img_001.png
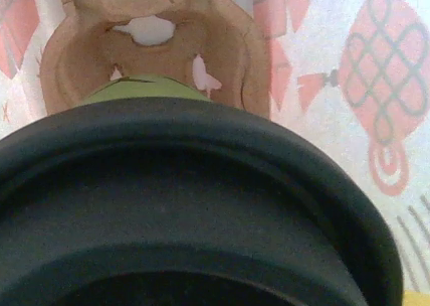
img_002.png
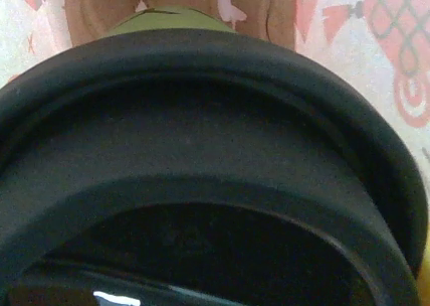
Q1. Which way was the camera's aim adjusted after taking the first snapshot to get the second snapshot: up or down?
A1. down

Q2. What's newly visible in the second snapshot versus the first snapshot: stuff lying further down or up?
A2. down

